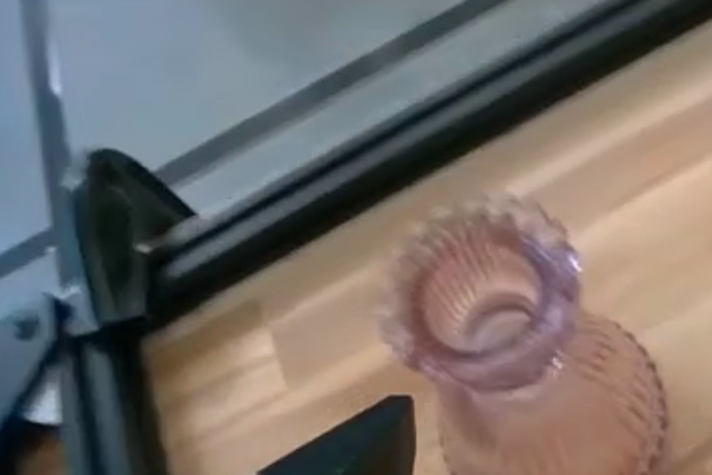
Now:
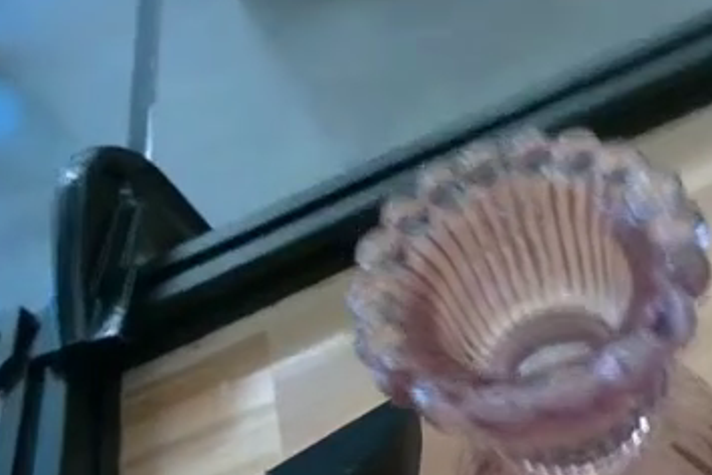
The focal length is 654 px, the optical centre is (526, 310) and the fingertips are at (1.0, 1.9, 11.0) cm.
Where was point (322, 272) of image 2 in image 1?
[296, 245]
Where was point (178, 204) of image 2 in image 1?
[163, 194]
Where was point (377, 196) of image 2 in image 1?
[336, 181]
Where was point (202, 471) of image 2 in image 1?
[224, 412]
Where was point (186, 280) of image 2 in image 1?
[186, 264]
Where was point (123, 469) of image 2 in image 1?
[161, 415]
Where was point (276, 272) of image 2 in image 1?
[258, 249]
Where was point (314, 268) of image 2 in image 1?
[289, 242]
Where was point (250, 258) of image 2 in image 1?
[238, 241]
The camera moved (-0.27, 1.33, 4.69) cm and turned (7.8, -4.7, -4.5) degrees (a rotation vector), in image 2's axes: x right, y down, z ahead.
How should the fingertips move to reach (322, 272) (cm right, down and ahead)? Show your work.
Same point in image 1: (296, 245)
Lens distortion: small
Corrected for the turn = (296, 245) rotated by (-7.8, 4.7, 4.5) degrees = (358, 319)
Parallax in y = 319 - 272 = 47 px
Pixels from centre = 319 - 310 = 9 px
Depth = (focal length × move down - pixels from centre × move ahead) / parallax = (654 × 1.33 - 9 × 4.69) / 47 = (869.82 - 42.21) / 47 = 827.61 / 47 = 17.6 cm
Right of the camera = (x - centre x) × depth / focal length = (322 - 526) × 17.6 / 654 = -5.5 cm
Down from the camera = (y - centre y) × depth / focal length = (272 - 310) × 17.6 / 654 = -1.0 cm
From the fingertips = (right, down, depth) - fingertips = (-5.5, -1.0, 17.6) - (1.0, 1.9, 11.0) = (-6.5, -2.9, 6.6) cm
Between the fingers? no
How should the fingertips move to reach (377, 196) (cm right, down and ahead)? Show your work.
Same point in image 1: (336, 181)
Lens distortion: small
Corrected for the turn = (336, 181) rotated by (-7.8, 4.7, 4.5) degrees = (403, 261)
Parallax in y = 261 - 196 = 65 px
Pixels from centre = 261 - 310 = -49 px
Depth = (focal length × move down - pixels from centre × move ahead) / parallax = (654 × 1.33 - (-49) × 4.69) / 65 = (869.82 - (-229.81)) / 65 = 1099.63 / 65 = 16.9 cm
Right of the camera = (x - centre x) × depth / focal length = (377 - 526) × 16.9 / 654 = -3.9 cm
Down from the camera = (y - centre y) × depth / focal length = (196 - 310) × 16.9 / 654 = -2.9 cm
From the fingertips = (right, down, depth) - fingertips = (-3.9, -2.9, 16.9) - (1.0, 1.9, 11.0) = (-4.9, -4.8, 5.9) cm
Between the fingers? no
